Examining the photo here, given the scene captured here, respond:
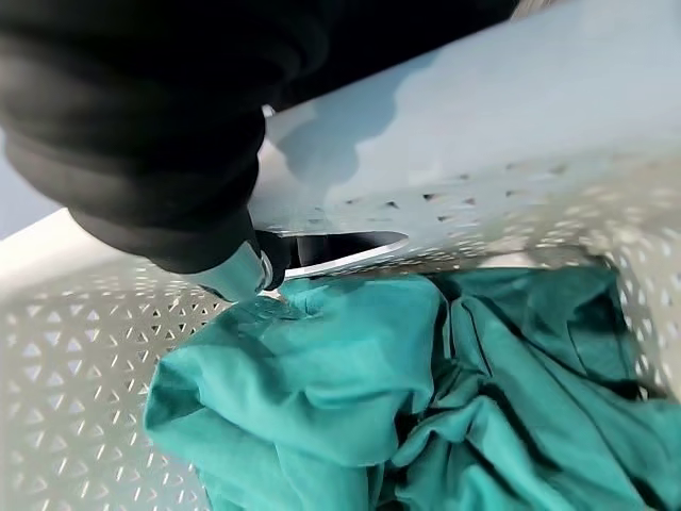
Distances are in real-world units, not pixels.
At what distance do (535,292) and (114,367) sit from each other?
229 millimetres

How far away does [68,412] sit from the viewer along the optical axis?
0.175m

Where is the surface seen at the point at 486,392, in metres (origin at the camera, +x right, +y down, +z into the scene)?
(0.070, 0.052, 0.144)

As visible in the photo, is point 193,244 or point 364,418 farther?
point 364,418

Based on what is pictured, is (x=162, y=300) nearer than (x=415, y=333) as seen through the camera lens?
No

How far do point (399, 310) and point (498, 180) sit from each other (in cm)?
7.7

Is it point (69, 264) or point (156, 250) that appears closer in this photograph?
point (156, 250)

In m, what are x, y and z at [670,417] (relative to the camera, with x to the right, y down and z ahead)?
(0.121, 0.051, 0.114)

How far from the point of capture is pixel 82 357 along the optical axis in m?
0.183

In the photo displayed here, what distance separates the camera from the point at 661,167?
0.072 metres

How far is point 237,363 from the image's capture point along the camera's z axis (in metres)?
0.150

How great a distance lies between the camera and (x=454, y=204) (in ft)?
0.305

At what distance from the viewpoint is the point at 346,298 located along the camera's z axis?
15.6 centimetres

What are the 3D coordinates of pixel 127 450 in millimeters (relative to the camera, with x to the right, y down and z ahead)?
(-109, 100, 187)

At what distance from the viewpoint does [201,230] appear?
6.6cm

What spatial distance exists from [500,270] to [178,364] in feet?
0.565

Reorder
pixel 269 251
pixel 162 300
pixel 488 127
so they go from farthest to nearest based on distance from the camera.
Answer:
pixel 162 300 → pixel 269 251 → pixel 488 127

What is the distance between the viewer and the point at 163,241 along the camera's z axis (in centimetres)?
6.3

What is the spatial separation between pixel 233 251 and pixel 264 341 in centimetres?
8.8

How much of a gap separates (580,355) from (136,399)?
9.07 inches

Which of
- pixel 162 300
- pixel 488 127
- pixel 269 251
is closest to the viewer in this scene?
pixel 488 127

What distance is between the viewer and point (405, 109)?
6.1cm

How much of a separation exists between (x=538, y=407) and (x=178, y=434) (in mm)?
152
